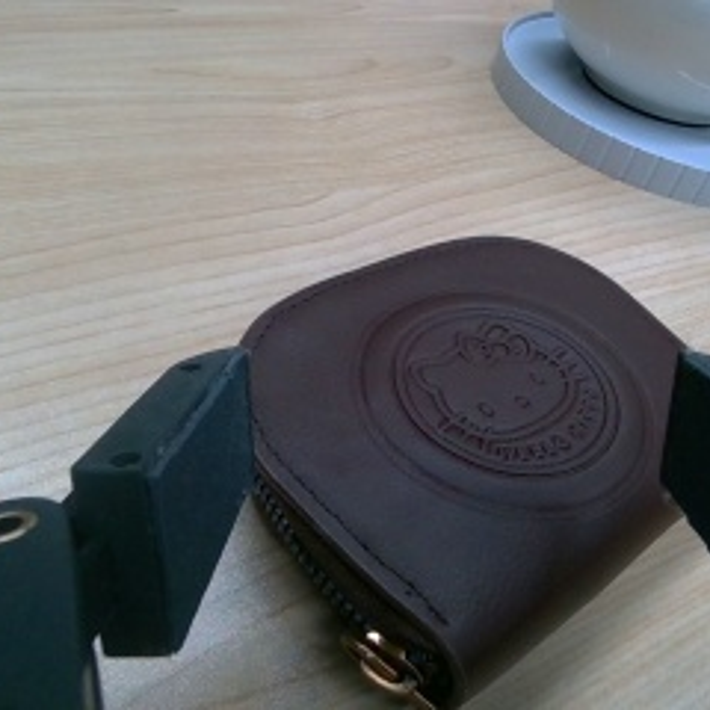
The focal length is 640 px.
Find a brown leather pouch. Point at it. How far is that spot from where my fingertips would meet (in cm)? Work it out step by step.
Where the fingertips would meet: at (451, 398), depth ≈ 11.4 cm
Brown leather pouch: at (462, 371), depth ≈ 13.9 cm
Ahead = object depth - fingertip depth = 13.9 - 11.4 = 2.5 cm
Right of the fingertips ≈ 0.5 cm
Down from the fingertips ≈ -0.4 cm
Total distance = √(ahead² + right² + down²) = √(2.5² + 0.5² + (-0.4)²) = 2.6 cm
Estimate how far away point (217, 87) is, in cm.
25.5
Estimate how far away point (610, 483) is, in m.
0.126
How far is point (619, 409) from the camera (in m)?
0.140
